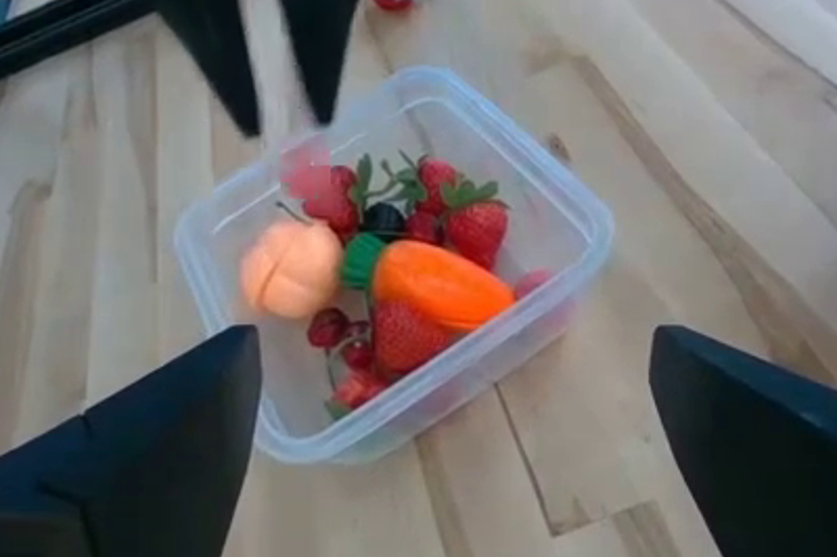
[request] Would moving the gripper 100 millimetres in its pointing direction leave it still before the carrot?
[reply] Yes
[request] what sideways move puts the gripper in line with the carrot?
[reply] 12 millimetres left
